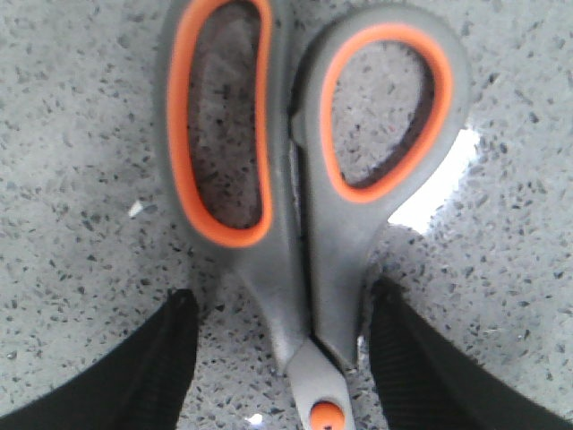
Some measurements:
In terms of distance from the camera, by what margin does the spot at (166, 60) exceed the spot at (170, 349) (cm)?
3.0 cm
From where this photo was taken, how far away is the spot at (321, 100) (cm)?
10.8 cm
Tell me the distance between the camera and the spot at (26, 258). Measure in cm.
12.9 cm
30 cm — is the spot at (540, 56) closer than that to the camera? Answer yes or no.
yes
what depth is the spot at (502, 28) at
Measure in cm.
11.2 cm
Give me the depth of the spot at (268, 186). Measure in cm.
11.3 cm
